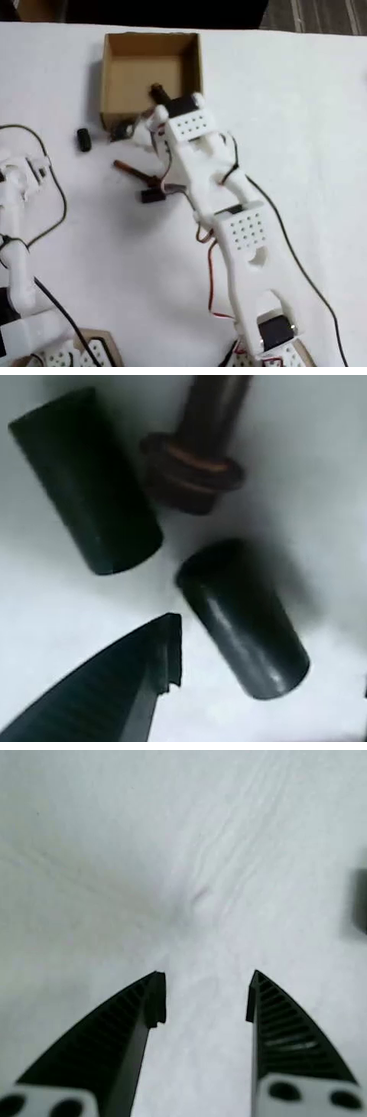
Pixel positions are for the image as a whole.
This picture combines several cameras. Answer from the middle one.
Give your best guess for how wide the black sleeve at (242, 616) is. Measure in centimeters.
approximately 1.9 centimeters

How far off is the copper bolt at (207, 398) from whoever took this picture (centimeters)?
approximately 9.3 centimeters

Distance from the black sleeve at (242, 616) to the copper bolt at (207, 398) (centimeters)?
approximately 4.7 centimeters

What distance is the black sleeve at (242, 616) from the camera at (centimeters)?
approximately 11.0 centimeters

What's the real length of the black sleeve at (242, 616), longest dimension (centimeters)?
approximately 3.9 centimeters

